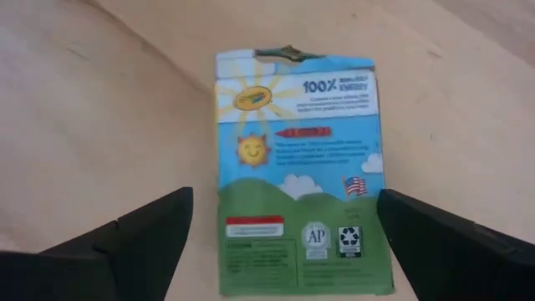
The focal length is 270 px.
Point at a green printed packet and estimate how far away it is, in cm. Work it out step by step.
Pixel: (303, 246)
Endpoints: (219, 173), (382, 170)
Apparent size = sqrt((382 - 219)^2 + (173 - 170)^2) = 163 px
Real size: about 6.9 cm
Depth = focal length * real size / apparent size = 270 * 6.9 / 163 = 11.4 cm
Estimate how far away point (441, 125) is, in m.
0.14
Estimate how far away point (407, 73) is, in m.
0.14
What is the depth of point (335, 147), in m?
0.12
